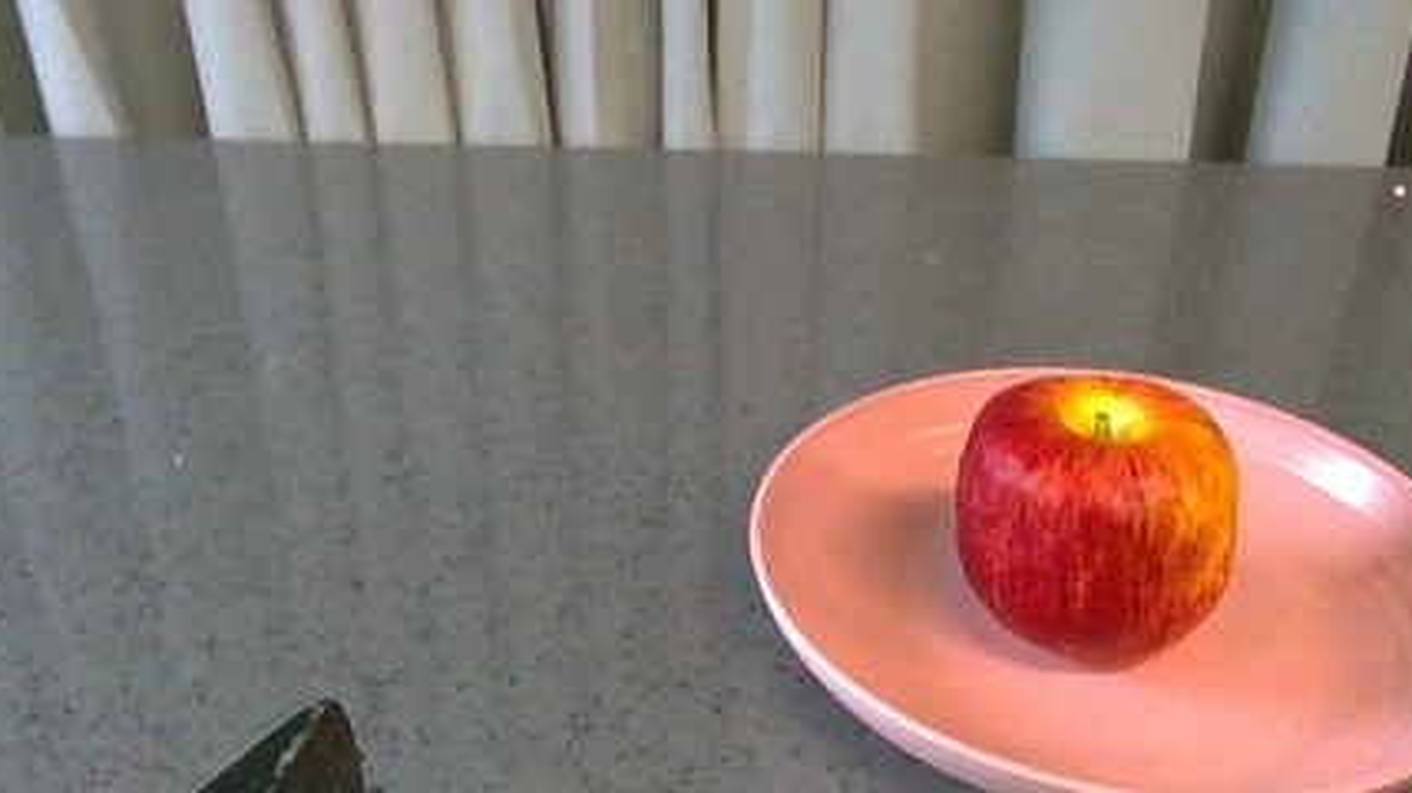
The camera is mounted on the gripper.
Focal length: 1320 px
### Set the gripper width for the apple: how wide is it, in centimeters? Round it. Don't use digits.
Seven centimetres.

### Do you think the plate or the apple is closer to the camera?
The apple.

